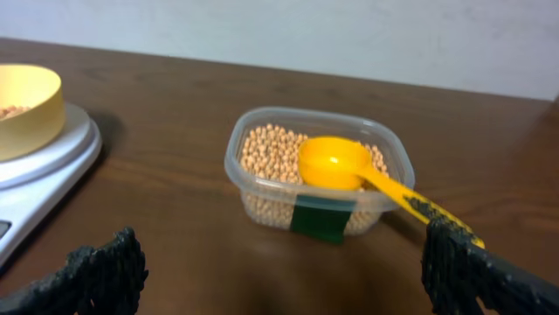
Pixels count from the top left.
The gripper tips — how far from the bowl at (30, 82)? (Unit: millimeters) 346 mm
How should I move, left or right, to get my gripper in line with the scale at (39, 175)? Left
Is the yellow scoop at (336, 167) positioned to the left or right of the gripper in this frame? Right
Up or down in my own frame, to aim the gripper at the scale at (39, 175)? Down
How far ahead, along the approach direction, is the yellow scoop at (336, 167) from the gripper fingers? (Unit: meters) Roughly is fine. 0.15 m
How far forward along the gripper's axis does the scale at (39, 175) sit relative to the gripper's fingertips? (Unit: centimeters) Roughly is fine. 15 cm
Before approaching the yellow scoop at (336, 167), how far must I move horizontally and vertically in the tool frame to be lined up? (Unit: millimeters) 50 mm to the right, then 39 mm down
